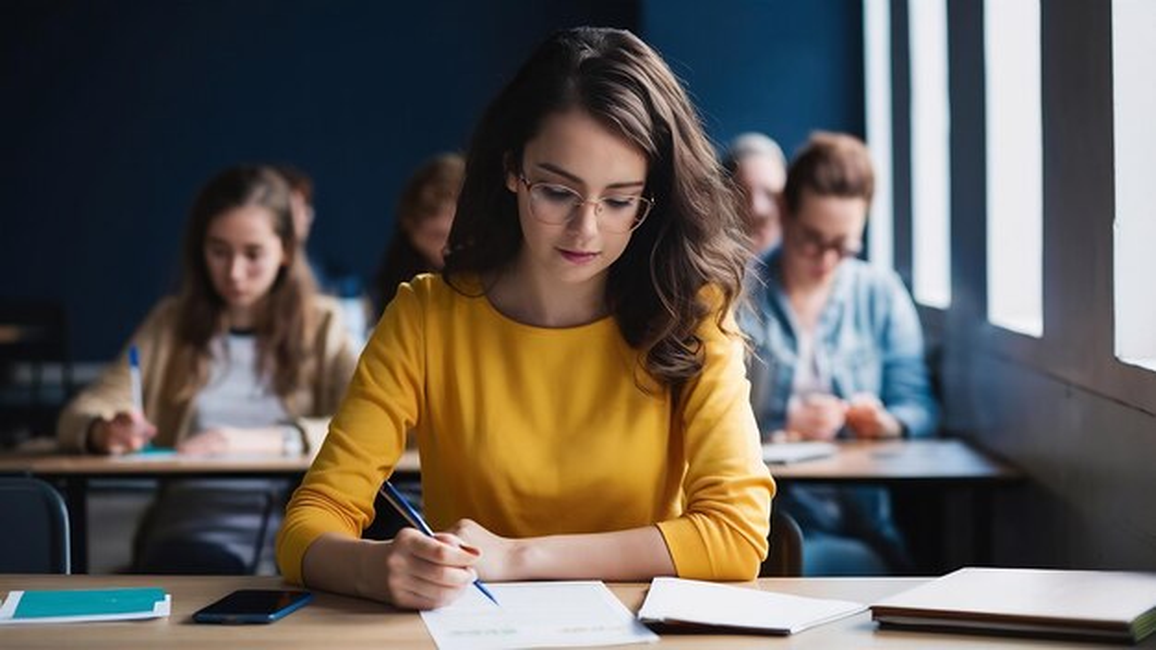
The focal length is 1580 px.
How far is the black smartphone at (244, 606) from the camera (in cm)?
187.5
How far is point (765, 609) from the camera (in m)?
1.85
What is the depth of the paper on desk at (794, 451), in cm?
361.9
